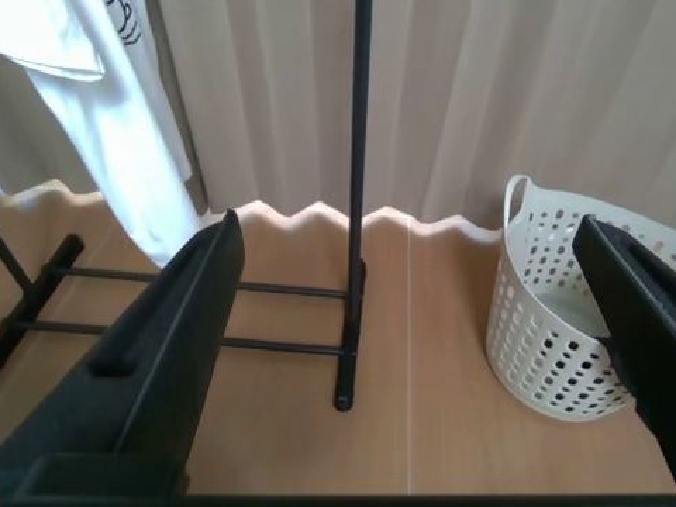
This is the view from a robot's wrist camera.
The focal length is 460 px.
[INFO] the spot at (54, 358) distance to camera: 102.3 centimetres.
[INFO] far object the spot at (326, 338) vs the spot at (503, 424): The spot at (326, 338).
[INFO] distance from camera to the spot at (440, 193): 122.2 centimetres.
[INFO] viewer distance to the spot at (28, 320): 107.8 centimetres.
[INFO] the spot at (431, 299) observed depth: 114.4 centimetres.
